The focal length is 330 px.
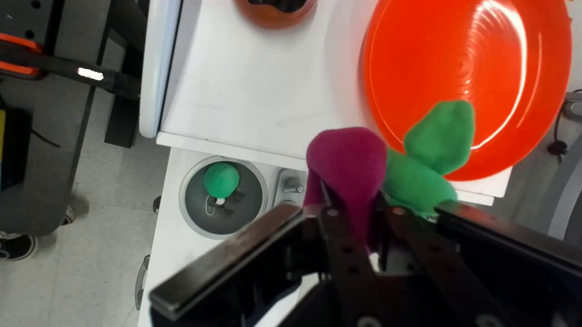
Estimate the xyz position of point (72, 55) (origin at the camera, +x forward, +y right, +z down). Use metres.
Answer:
(0.300, -0.196, -0.097)

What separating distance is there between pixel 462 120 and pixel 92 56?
1.021ft

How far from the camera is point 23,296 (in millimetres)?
987

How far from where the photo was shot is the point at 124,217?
1016mm

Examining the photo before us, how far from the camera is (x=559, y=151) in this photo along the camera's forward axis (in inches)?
50.04

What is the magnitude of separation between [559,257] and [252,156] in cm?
18.5

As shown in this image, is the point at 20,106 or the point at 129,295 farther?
the point at 129,295

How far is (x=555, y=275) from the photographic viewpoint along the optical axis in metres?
0.09

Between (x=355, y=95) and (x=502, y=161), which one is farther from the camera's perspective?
(x=502, y=161)

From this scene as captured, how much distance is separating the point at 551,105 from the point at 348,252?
288 millimetres

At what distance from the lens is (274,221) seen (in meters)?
0.12

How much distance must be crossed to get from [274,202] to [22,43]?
457mm

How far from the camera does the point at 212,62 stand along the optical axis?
23.1 cm

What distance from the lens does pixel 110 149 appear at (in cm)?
97.5

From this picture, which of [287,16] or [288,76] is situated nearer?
[287,16]

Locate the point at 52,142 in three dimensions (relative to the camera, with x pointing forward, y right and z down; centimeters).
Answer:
(30.9, -22.1, -1.9)

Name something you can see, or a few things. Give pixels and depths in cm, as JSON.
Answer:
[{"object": "toy sink", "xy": [222, 226], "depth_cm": 65.7}]

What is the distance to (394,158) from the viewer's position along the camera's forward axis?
15.5 centimetres
